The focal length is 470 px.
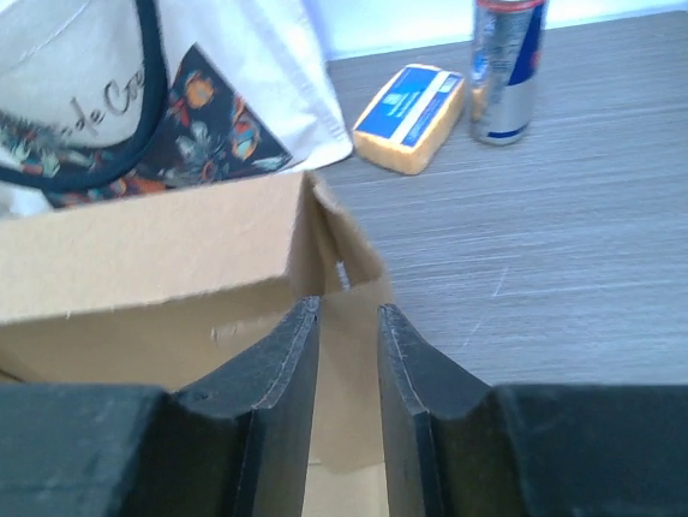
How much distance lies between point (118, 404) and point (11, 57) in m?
0.28

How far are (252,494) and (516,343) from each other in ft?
0.94

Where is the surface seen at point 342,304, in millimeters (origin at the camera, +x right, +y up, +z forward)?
(0, -16, 163)

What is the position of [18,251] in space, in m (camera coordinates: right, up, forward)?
(-0.130, 0.003, 0.188)

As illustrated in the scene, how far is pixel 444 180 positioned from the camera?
0.41 m

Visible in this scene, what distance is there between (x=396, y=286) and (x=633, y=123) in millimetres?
260

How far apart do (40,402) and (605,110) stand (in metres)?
0.49

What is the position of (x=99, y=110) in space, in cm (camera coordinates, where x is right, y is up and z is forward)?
(-15.1, 9.1, 29.1)

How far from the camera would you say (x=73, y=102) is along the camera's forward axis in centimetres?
28.0

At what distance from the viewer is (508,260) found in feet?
1.16

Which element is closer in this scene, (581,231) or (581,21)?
(581,231)

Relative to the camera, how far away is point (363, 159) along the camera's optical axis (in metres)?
0.44

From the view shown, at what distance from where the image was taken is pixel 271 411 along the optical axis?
7.2 centimetres

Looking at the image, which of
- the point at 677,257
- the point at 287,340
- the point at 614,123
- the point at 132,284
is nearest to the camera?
the point at 287,340

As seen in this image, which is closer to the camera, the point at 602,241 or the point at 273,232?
the point at 273,232

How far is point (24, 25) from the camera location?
23.7cm

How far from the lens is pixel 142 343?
18.2 cm

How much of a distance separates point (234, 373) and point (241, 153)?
13.41 inches

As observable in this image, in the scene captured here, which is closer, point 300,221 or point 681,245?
point 300,221

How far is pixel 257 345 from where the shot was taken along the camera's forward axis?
105 mm

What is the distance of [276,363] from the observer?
94 millimetres

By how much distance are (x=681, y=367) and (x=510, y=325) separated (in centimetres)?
10.5

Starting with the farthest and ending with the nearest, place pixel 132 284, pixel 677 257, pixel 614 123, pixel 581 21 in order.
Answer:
1. pixel 581 21
2. pixel 614 123
3. pixel 677 257
4. pixel 132 284
